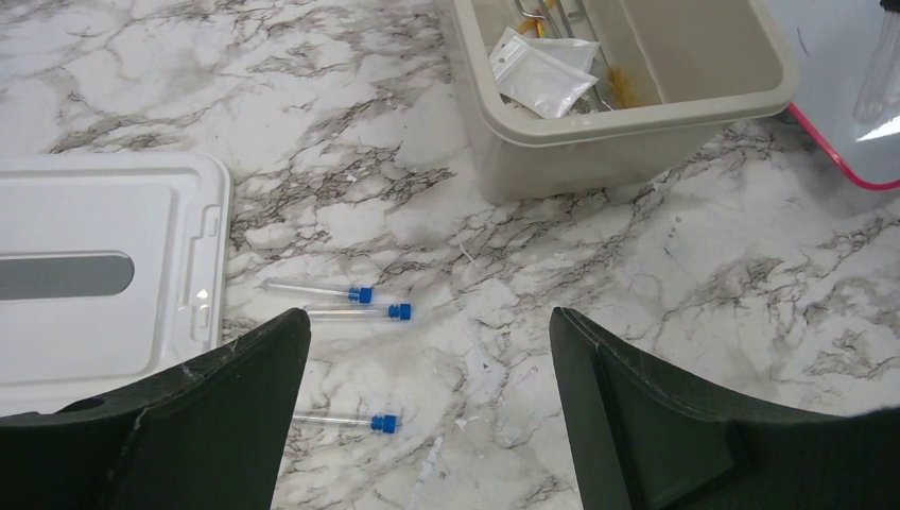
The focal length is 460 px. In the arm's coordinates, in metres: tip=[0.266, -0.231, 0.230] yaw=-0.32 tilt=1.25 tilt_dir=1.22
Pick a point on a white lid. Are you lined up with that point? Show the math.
White lid: pixel (98, 209)
Spot straight below the gripper: (416, 388)
Offset right in the image ≈ -0.253 m
Offset up in the image ≈ 0.133 m
Image right, in the arm's axes = (cos(yaw), sin(yaw)) = (cos(-0.32), sin(-0.32)) = (0.949, -0.315)
Image up, in the arm's axes = (-sin(yaw), cos(yaw)) = (0.315, 0.949)
Move = offset right × image right + offset up × image up = -0.253 × (0.949, -0.315) + 0.133 × (0.315, 0.949) = (-0.198, 0.206) m
New position = tip + move = (0.266, -0.231) + (-0.198, 0.206) = (0.068, -0.025) m
Distance to move = √((-0.198)² + 0.206²) = 0.286 m
Lined up (within 0.02 m)? 0.286 ≥ 0.02, so no
